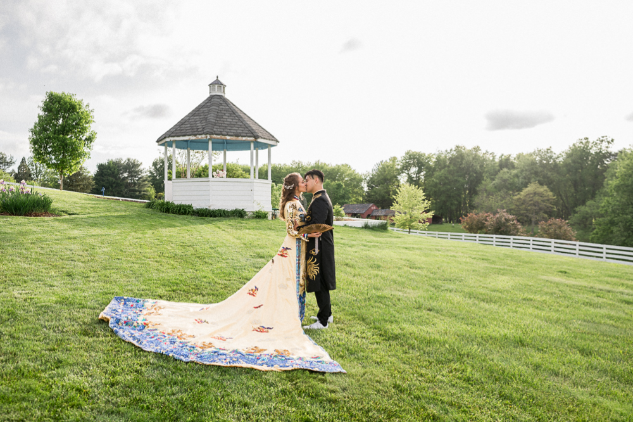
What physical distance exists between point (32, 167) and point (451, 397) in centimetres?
8780

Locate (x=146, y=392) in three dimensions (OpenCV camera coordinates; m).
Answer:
(-1.49, 1.59, 3.13)

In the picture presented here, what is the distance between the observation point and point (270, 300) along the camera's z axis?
15.5ft

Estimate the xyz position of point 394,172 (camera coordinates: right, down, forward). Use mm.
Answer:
(15019, -7479, 68688)

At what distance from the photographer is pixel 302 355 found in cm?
393

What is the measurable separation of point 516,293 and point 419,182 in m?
60.6

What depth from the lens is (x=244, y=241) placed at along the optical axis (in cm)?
1120

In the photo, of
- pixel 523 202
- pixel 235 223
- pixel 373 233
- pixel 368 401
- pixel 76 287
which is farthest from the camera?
pixel 523 202

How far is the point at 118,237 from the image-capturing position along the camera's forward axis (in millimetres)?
9805

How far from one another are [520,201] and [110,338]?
1939 inches

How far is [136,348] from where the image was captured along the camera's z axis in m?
3.93

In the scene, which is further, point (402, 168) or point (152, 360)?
point (402, 168)

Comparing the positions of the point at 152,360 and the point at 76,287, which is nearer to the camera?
the point at 152,360

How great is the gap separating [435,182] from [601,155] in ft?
74.7

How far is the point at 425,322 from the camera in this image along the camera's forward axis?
545cm

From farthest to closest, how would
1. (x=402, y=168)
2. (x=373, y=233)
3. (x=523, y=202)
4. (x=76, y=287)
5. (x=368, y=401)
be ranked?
(x=402, y=168)
(x=523, y=202)
(x=373, y=233)
(x=76, y=287)
(x=368, y=401)

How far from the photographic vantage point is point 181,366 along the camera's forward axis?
358cm

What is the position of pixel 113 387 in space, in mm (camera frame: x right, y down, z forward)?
(-1794, 1559, 3162)

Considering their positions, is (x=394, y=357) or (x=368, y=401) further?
(x=394, y=357)

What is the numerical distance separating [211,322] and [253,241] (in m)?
6.67

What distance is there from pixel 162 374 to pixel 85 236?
774 centimetres

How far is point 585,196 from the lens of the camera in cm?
4859

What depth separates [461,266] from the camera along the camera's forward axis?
34.2 feet
